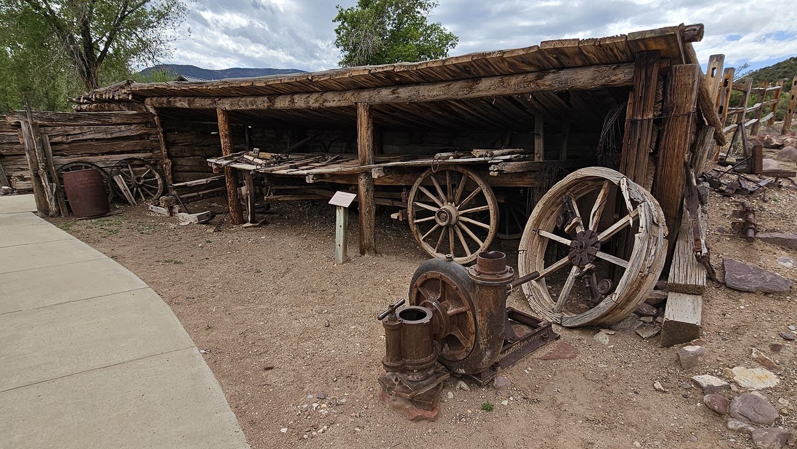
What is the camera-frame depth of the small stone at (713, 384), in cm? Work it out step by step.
Edges: (691, 377), (730, 388)
True span across the line of sight ≈ 26.2 cm
Span in the image = √((730 − 691)² + (388 − 377)²) = 41 px
Focal length ≈ 380 px
Depth = focal length × true span / span in the image = 380 × 26.2 / 41 = 242.8 cm
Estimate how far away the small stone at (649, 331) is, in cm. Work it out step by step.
Edges: (637, 335), (660, 327)
True span across the line of sight ≈ 20.3 cm
Span in the image = √((660 − 637)² + (335 − 327)²) = 24 px
Depth = focal length × true span / span in the image = 380 × 20.3 / 24 = 321.4 cm
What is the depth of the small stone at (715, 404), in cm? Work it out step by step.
Edges: (703, 396), (727, 410)
True span across the line of sight ≈ 16.8 cm
Span in the image = √((727 − 703)² + (410 − 396)²) = 28 px
Depth = focal length × true span / span in the image = 380 × 16.8 / 28 = 228.0 cm
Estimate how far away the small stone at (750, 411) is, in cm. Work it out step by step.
Edges: (731, 401), (779, 416)
True span across the line of sight ≈ 29.3 cm
Span in the image = √((779 − 731)² + (416 − 401)²) = 50 px
Depth = focal length × true span / span in the image = 380 × 29.3 / 50 = 222.7 cm
